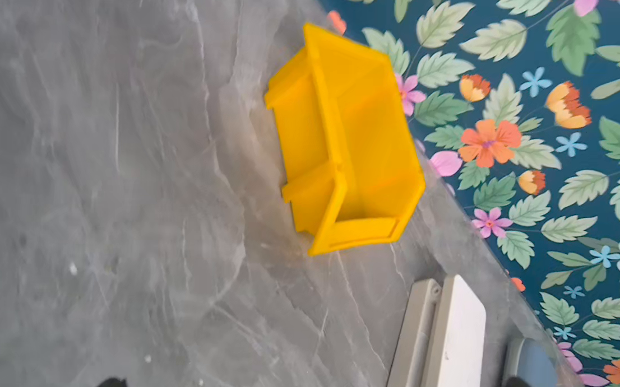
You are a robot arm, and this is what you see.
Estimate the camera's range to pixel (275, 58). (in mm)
It's 395 mm away.
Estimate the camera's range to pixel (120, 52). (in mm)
It's 286 mm away.
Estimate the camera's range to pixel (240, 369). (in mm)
It's 276 mm away.
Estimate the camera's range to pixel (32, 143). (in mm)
It's 234 mm away.
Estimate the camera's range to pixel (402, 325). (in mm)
It's 397 mm away.
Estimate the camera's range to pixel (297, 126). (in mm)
It's 345 mm away.
